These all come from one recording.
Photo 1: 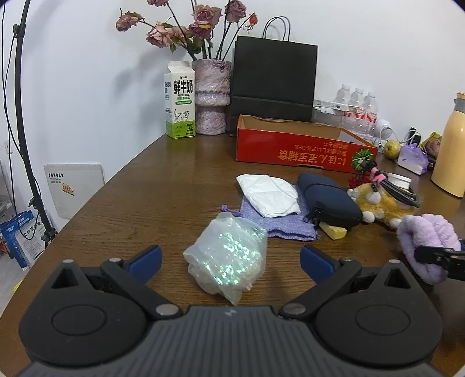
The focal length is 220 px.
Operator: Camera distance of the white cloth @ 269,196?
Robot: 289 mm
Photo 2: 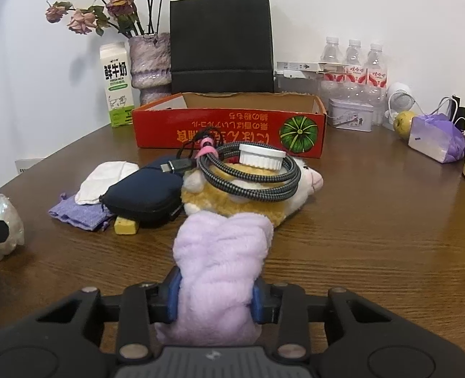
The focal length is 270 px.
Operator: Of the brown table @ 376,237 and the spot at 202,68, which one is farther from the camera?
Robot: The spot at 202,68
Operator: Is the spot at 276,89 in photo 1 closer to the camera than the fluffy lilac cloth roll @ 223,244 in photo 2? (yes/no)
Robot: No
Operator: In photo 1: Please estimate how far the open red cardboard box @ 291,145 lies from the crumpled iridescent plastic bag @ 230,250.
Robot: 331 mm
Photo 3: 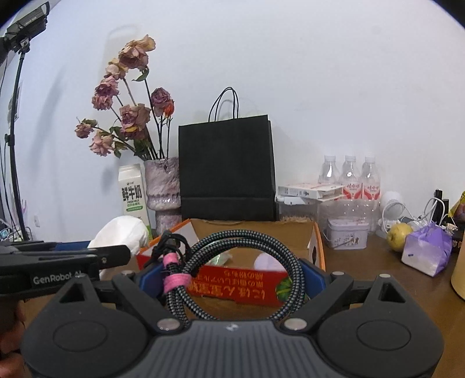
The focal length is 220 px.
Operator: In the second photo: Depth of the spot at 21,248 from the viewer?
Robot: 215 mm
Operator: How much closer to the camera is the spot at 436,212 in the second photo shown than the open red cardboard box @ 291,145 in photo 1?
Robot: 157 mm
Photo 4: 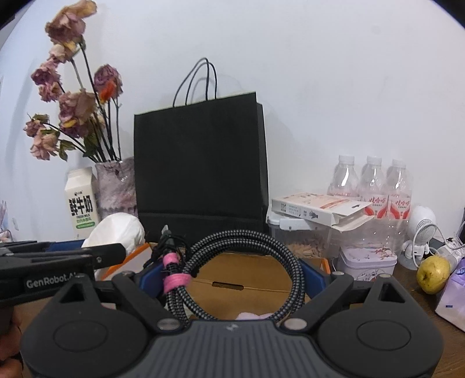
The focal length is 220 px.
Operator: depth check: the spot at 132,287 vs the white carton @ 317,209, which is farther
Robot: The white carton @ 317,209
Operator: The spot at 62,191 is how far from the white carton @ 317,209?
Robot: 842 mm
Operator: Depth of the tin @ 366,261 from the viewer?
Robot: 298 mm
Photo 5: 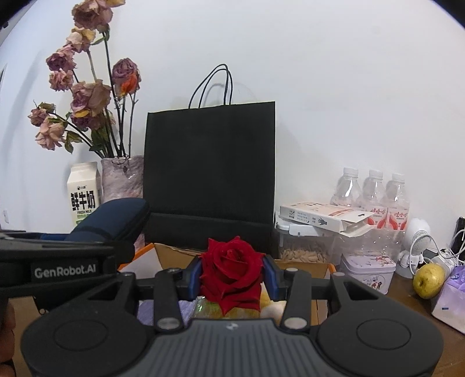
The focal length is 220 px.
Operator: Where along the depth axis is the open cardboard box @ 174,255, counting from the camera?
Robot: 387 mm
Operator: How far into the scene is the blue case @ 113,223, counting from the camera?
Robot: 163 mm
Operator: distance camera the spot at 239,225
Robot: 365 mm
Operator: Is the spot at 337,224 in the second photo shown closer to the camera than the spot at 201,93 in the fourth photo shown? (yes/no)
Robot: Yes
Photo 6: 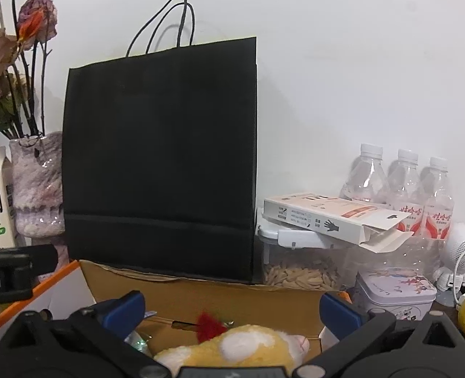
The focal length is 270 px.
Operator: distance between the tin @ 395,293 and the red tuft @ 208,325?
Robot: 221 mm
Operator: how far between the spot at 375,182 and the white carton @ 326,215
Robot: 139 mm
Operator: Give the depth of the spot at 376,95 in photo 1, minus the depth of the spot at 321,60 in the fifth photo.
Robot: 291 mm
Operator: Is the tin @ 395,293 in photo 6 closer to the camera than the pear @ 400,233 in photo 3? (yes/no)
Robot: Yes
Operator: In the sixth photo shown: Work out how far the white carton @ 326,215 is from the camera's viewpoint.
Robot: 259 mm
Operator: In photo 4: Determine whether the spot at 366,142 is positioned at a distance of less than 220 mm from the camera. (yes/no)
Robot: No
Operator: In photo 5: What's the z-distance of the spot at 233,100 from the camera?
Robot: 434 mm
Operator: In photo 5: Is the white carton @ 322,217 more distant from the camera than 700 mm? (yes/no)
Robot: No
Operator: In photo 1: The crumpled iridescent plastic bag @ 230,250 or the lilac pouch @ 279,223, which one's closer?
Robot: The crumpled iridescent plastic bag
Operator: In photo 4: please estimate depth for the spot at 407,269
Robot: 337 mm
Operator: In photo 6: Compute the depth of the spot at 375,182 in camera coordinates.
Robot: 341 mm
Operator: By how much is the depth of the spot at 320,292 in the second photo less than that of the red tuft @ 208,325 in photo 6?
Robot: 96 mm
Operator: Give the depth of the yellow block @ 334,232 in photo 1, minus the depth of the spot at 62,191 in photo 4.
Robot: -402 mm
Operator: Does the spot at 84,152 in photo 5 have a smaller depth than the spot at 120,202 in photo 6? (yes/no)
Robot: No
